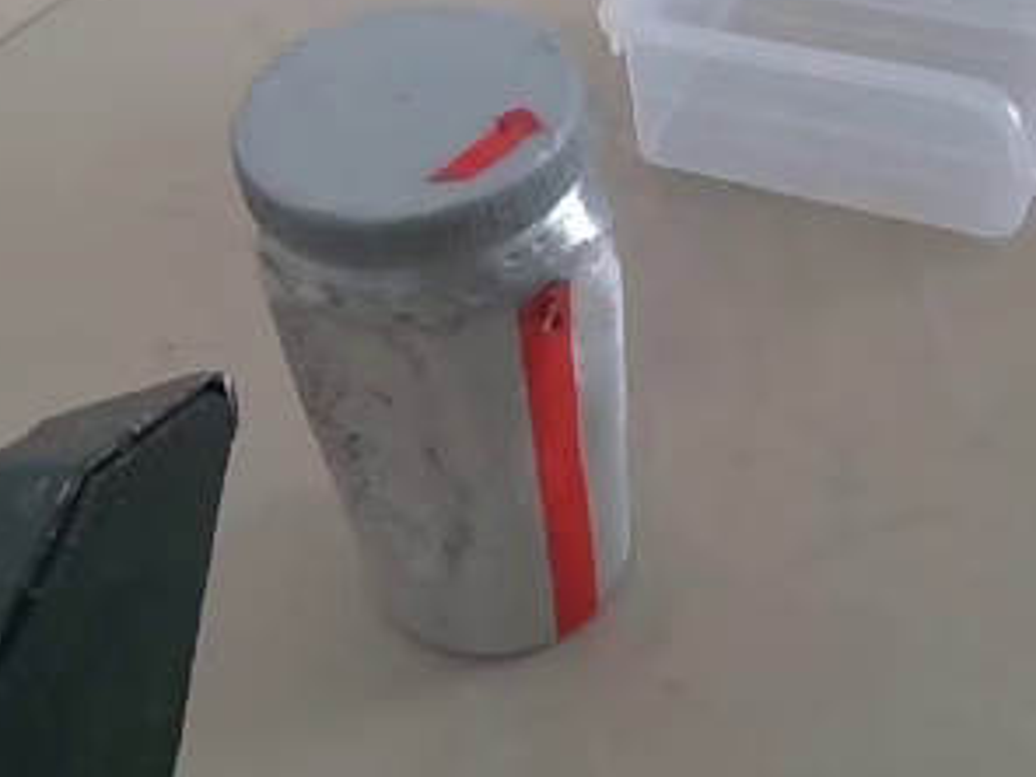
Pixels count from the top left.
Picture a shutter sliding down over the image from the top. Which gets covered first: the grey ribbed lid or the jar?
The grey ribbed lid.
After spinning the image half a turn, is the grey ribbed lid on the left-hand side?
No.
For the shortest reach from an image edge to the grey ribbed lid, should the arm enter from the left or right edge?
Left.
